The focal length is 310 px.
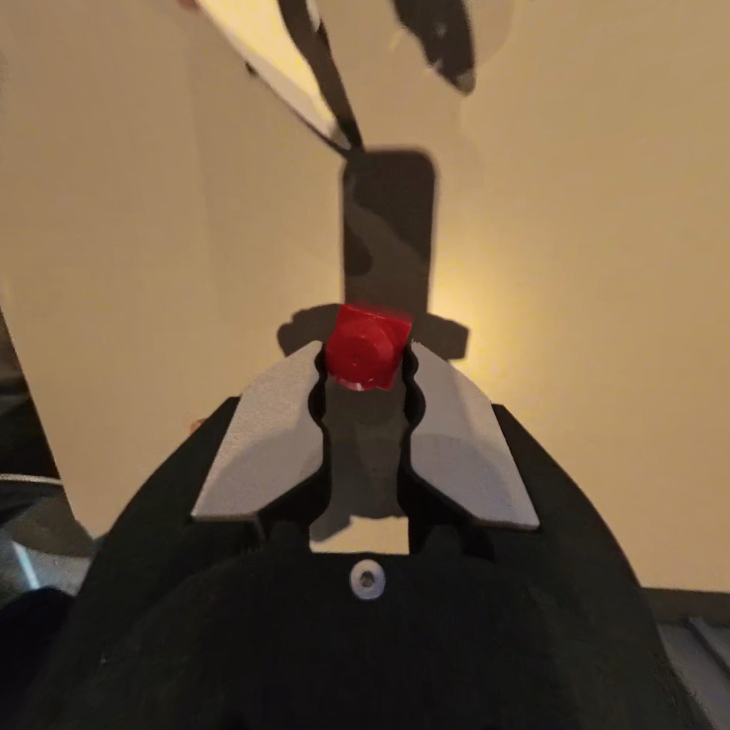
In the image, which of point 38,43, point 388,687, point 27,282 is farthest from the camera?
point 27,282

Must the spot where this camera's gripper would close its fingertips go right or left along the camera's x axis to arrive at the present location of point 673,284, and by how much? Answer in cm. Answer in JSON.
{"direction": "right", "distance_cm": 15.4}

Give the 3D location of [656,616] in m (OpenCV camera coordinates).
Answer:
(0.198, 0.171, 0.208)

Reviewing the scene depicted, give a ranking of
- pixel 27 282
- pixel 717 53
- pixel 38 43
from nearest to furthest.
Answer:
pixel 717 53, pixel 38 43, pixel 27 282

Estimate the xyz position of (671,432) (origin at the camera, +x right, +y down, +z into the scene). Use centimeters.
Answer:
(17.4, 3.8, 17.4)

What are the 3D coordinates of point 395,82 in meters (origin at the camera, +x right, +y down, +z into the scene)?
(0.015, -0.135, 0.147)

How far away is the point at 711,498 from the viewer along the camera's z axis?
18.1 centimetres

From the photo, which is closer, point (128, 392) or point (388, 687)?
point (388, 687)

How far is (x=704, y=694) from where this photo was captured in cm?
16.1

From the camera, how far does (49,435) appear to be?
23.5 centimetres

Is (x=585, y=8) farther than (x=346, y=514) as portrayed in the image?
No

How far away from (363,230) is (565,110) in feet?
0.347

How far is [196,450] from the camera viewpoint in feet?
0.249

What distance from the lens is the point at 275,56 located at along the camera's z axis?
89 mm

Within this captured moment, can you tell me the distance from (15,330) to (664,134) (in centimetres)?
39.2

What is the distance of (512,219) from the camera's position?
15.6cm

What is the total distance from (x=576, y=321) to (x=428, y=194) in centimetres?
10.4

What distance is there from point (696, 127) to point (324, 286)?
18.6cm

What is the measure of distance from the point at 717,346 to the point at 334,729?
22.9 cm

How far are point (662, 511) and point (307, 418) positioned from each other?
235mm

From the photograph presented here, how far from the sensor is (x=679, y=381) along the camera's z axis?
16.6 centimetres

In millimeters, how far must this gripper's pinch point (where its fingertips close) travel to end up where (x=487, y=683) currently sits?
117

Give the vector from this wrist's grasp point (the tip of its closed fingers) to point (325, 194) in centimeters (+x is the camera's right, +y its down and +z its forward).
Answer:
(-2.2, -8.3, 1.9)

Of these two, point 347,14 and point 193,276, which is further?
point 193,276

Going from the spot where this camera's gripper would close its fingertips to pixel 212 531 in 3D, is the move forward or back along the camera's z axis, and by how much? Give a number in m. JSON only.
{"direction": "back", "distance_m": 0.085}

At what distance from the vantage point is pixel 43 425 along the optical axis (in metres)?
0.233

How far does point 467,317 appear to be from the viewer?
172 millimetres
